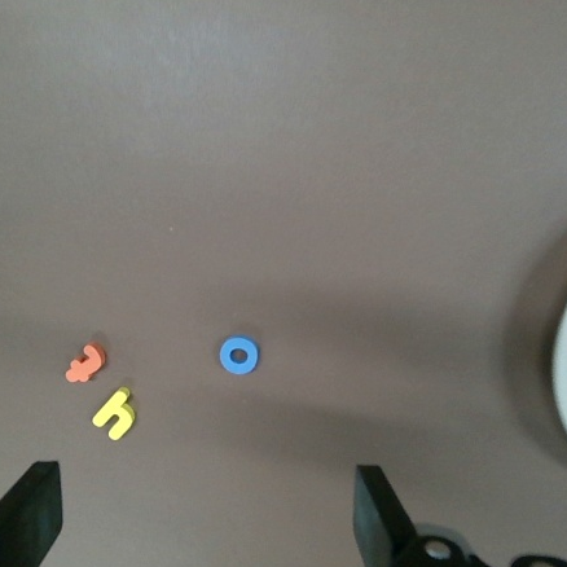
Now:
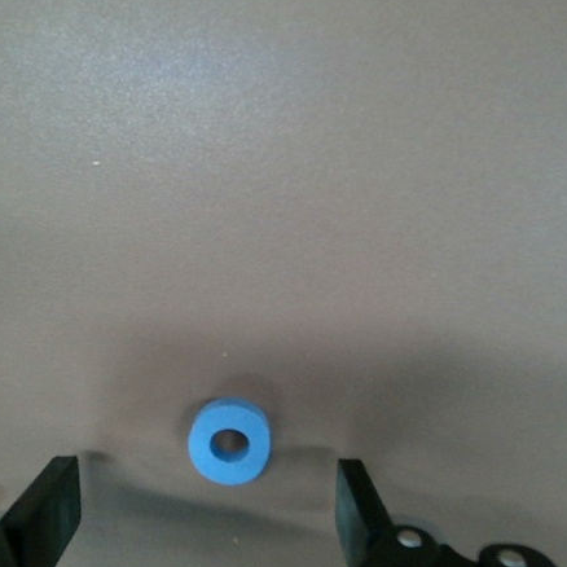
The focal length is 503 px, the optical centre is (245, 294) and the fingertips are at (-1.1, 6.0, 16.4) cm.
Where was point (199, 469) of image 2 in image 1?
[225, 368]
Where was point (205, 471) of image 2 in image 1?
[228, 368]
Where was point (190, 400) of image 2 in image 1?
[220, 337]
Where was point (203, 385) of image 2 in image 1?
[225, 329]
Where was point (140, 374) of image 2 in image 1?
[196, 325]
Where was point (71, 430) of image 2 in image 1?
[165, 352]
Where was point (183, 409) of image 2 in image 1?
[216, 341]
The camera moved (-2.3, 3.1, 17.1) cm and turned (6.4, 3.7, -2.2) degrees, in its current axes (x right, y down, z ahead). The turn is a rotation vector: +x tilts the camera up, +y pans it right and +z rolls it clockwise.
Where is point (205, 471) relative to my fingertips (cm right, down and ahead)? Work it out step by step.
Match in image 1: (228, 368)
Lens distortion: small
Without the rotation = (228, 368) rotated by (-6.4, -3.7, 2.2) degrees = (191, 426)
Disparity in y = 426 − 471 = -45 px
Pixels from centre = 426 − 294 = 132 px
Depth = (focal length × move down − pixels from centre × move ahead) ÷ disparity = (503 × 3.1 − 132 × 17.1) ÷ (-45) = (1559.3 − 2257.2) ÷ (-45) = -697.9 ÷ (-45) = 15.5 cm
Right of the camera = (x − centre x) × depth ÷ focal length = (205 − 245) × 15.5 ÷ 503 = -1.2 cm
Down from the camera = (y − centre y) × depth ÷ focal length = (471 − 294) × 15.5 ÷ 503 = 5.5 cm
Offset = (right, down, depth) − fingertips = (-1.2, 5.5, 15.5) − (-1.1, 6.0, 16.4) = (-0.1, -0.5, -0.9) cm
Between the fingers? yes
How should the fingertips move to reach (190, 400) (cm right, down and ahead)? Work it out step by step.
Match in image 1: (220, 337)
Lens distortion: small
Without the rotation = (220, 337) rotated by (-6.4, -3.7, 2.2) degrees = (184, 393)
Disparity in y = 393 − 400 = -7 px, too small to triangulate
Depth ≈ 15.6 cm
Right of the camera = (x − centre x) × depth ÷ focal length = (190 − 245) × 15.6 ÷ 503 = -1.7 cm
Down from the camera = (y − centre y) × depth ÷ focal length = (400 − 294) × 15.6 ÷ 503 = 3.3 cm
Offset = (right, down, depth) − fingertips = (-1.7, 3.3, 15.6) − (-1.1, 6.0, 16.4) = (-0.6, -2.7, -0.8) cm
Between the fingers? no
